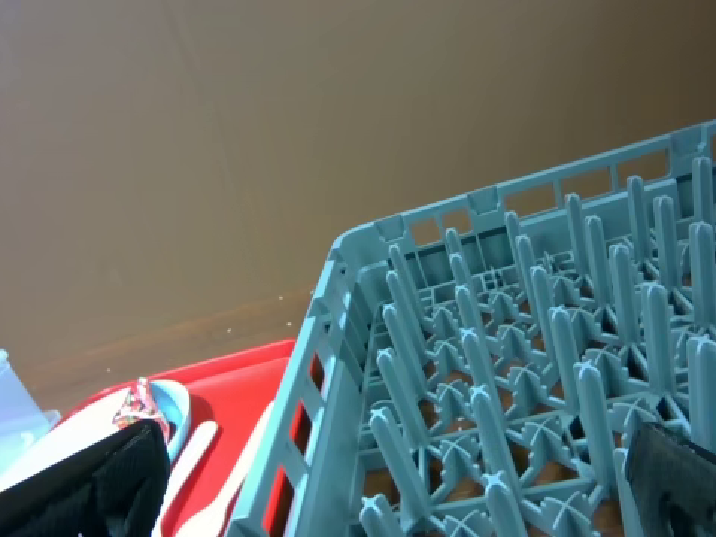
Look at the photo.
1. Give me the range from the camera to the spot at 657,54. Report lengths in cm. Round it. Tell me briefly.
The distance from the camera to the spot at 657,54 is 50 cm.
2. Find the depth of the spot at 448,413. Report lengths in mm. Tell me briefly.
In camera coordinates, the spot at 448,413 has a depth of 330 mm.
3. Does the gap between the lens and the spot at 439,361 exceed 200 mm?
Yes
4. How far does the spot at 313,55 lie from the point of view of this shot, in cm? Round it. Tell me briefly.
From where the picture was taken, the spot at 313,55 is about 54 cm away.
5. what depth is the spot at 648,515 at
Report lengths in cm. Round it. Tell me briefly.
The spot at 648,515 sits 8 cm from the camera.
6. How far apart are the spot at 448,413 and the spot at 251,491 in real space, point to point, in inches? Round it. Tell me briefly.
The distance from the spot at 448,413 to the spot at 251,491 is 6 in.
